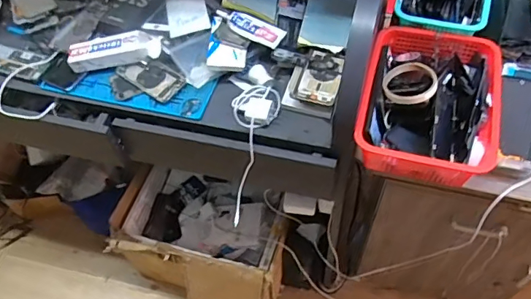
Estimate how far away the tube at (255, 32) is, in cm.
90.8
